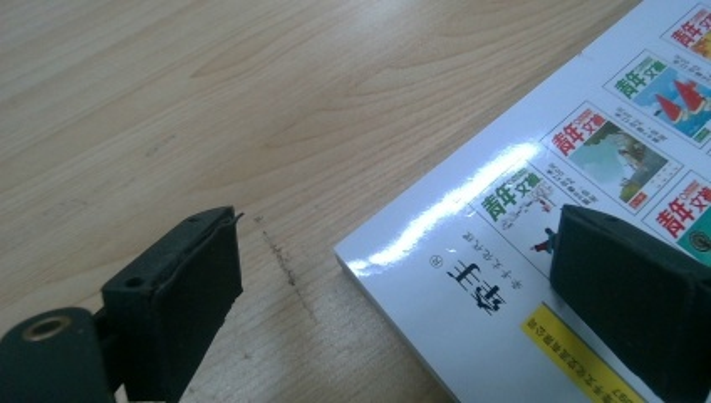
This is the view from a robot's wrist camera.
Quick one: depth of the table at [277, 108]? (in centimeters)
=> The distance between the lens and the table at [277, 108] is 15.3 centimeters.
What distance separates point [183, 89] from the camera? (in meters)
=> The distance from the camera to point [183, 89] is 0.161 meters.
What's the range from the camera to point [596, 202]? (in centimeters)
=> Point [596, 202] appears at a camera distance of 10.7 centimeters.
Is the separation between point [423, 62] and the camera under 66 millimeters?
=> No.
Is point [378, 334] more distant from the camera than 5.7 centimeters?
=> Yes.
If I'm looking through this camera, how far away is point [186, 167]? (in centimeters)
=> Seen from the camera, point [186, 167] lies at a depth of 14.4 centimeters.
